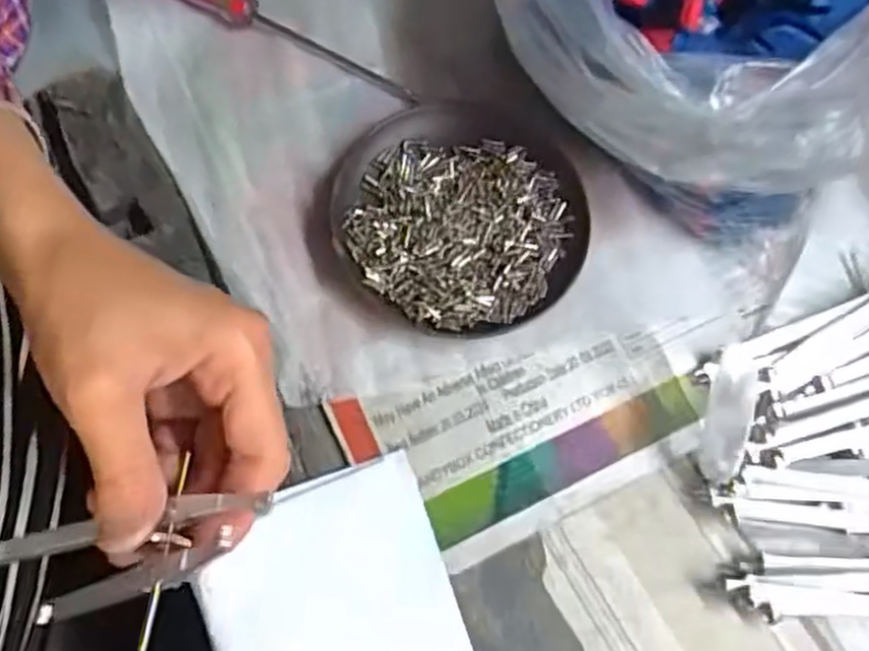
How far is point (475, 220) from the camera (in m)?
0.354
